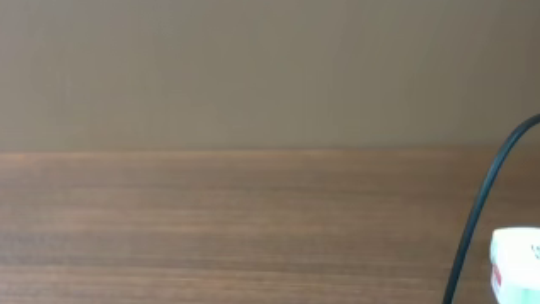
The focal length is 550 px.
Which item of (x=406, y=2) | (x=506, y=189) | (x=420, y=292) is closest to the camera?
(x=420, y=292)

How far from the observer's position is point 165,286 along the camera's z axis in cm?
41.7

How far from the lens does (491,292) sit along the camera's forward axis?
38.1 centimetres

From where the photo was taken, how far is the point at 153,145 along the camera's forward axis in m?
0.66

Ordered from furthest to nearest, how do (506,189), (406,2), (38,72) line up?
(38,72) > (406,2) > (506,189)

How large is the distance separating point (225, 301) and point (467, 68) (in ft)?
1.18

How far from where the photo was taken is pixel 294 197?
20.76 inches

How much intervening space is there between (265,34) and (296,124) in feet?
0.35

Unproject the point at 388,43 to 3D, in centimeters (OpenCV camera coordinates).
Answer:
(12.4, -11.4, 57.5)

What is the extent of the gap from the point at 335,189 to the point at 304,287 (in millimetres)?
153

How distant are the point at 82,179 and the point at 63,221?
0.09 m

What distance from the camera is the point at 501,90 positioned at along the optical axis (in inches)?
22.88

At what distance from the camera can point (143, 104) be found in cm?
64.1

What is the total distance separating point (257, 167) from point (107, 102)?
19.6 cm

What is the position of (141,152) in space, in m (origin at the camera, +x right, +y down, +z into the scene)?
(-0.151, 0.000, 0.654)

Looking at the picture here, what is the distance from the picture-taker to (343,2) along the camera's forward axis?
0.56 meters

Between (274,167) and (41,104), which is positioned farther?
(41,104)

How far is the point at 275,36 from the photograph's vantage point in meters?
0.59

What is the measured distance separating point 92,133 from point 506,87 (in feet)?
1.56

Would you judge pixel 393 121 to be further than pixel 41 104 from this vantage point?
No

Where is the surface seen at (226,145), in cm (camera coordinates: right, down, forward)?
(-5.0, -0.8, 65.0)

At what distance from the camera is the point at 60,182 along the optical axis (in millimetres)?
597

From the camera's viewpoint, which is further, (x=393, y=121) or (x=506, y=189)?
(x=393, y=121)
